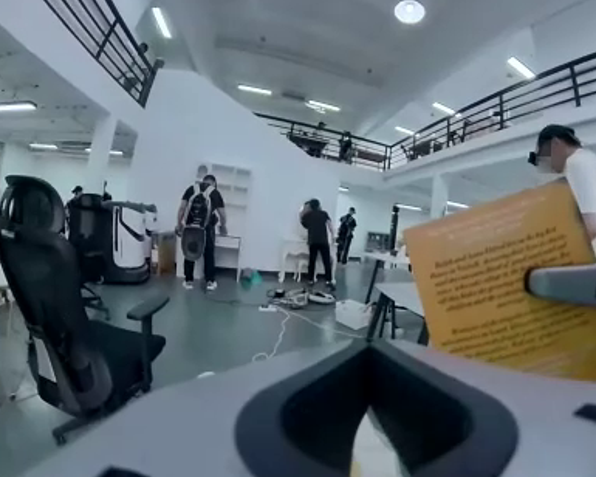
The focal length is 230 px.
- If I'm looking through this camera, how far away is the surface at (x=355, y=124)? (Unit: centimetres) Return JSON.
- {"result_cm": 895.8}
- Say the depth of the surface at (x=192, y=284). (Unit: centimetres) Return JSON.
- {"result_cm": 354.6}
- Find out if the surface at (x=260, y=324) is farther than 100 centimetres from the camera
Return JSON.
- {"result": true}
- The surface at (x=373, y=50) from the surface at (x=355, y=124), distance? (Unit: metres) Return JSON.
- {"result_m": 4.046}
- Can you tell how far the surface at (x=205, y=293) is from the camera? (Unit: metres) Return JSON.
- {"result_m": 3.259}
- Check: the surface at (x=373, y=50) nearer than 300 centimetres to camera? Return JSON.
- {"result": false}
